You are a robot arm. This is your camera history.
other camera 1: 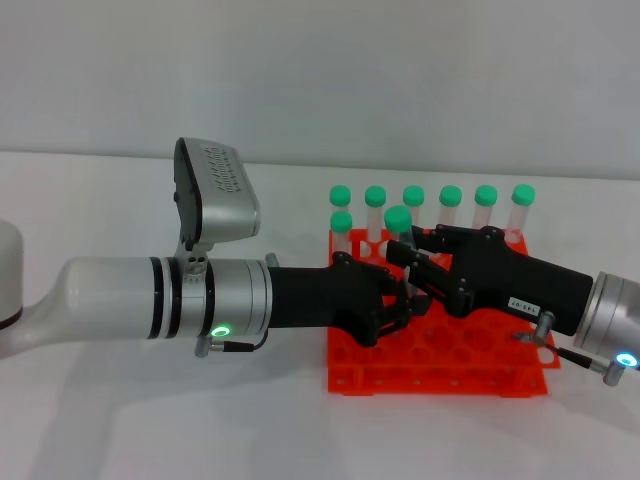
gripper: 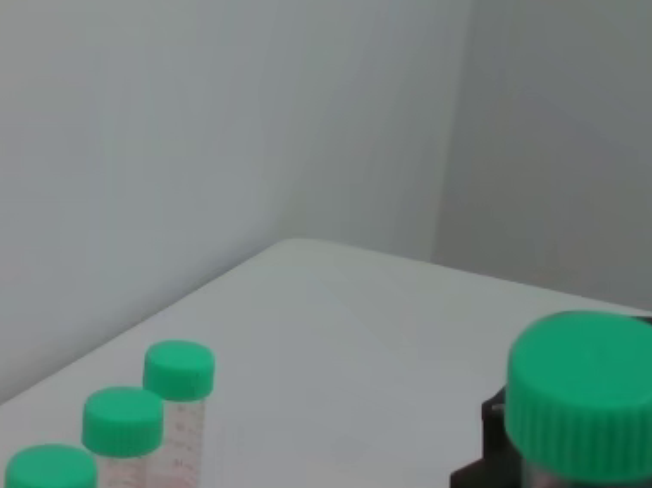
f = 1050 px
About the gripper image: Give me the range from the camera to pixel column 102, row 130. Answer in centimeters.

Approximately 55.5 cm.

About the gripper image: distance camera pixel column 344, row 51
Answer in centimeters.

Approximately 84.6 cm.

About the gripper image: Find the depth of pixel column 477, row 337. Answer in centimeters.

Approximately 65.4 cm.

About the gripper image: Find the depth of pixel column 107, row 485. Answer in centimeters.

Approximately 27.5 cm.

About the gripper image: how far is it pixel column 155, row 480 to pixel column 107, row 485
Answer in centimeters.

Approximately 3.1 cm.

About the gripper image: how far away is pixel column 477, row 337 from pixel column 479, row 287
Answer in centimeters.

Approximately 9.4 cm.

